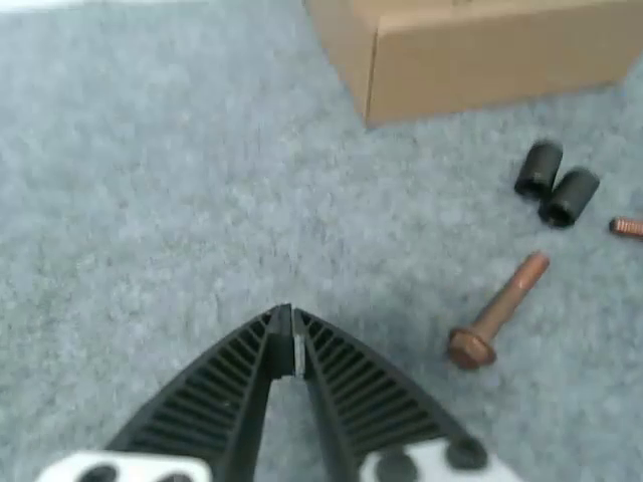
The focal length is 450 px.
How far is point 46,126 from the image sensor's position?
0.288 metres

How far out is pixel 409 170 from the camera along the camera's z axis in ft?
0.872

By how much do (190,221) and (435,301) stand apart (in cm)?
13.3

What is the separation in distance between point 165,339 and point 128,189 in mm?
99

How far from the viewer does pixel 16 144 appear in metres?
0.278

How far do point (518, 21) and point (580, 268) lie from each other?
0.139m

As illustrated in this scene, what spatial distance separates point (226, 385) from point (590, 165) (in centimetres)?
25.9

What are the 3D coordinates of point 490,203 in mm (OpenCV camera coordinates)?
(94, -21, 251)

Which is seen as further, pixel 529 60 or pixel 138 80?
pixel 138 80

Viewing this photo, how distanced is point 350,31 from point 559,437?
23.5 cm

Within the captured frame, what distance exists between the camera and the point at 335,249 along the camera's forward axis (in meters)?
0.231

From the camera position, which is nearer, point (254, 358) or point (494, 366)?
point (254, 358)

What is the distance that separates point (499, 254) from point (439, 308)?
47 millimetres

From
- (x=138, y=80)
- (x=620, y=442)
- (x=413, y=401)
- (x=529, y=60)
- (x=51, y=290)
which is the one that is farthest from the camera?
(x=138, y=80)

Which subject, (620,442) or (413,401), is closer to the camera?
(413,401)

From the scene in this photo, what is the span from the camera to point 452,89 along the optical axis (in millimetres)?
280

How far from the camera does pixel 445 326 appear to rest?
0.206m

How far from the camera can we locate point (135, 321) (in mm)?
207

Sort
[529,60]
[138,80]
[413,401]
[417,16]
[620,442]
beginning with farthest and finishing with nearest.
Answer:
[138,80] → [529,60] → [417,16] → [620,442] → [413,401]

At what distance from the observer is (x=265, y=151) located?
0.275m

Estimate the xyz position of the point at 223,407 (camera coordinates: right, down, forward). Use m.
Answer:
(-0.020, 0.034, 0.092)

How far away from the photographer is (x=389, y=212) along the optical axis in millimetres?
246

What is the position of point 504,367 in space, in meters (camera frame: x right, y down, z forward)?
(0.080, 0.054, 0.196)
